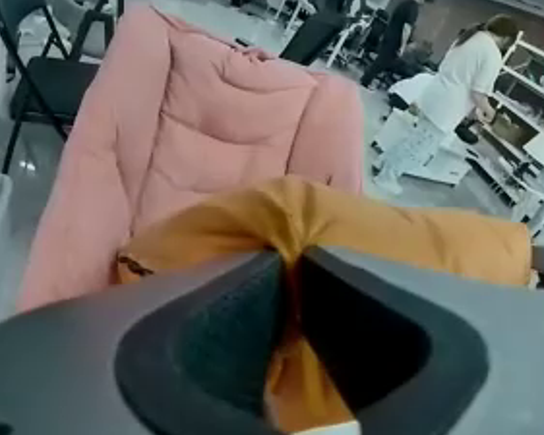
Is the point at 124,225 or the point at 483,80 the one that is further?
the point at 483,80

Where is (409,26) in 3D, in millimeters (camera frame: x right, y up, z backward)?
(2025, 2635, -3293)

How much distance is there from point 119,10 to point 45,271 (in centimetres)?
155.6

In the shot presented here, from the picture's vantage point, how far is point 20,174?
1.144m

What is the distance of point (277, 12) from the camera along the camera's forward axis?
170.91 inches

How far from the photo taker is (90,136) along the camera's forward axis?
1.542 ft

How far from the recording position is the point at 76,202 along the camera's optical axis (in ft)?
1.476

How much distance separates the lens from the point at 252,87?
0.637 metres

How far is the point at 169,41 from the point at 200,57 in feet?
0.261

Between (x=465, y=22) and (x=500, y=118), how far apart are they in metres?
2.077

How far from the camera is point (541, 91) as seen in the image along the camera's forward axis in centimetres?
273.9

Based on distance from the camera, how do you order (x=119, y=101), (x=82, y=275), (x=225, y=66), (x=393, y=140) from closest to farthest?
(x=82, y=275) → (x=119, y=101) → (x=225, y=66) → (x=393, y=140)

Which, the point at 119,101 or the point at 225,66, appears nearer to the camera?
the point at 119,101

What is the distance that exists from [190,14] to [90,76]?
3200 mm

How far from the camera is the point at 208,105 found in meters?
0.628

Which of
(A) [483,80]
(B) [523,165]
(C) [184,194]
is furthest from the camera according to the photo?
(B) [523,165]

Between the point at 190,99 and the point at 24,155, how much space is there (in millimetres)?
1165

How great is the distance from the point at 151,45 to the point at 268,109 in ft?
1.016

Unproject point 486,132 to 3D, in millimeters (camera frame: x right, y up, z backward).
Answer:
(3060, 999, -3447)

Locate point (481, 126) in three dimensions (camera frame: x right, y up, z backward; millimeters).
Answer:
(3016, 1103, -3494)

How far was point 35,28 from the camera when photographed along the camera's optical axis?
1601 mm

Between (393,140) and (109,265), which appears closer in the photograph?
(109,265)

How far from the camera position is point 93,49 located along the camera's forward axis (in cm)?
106.9
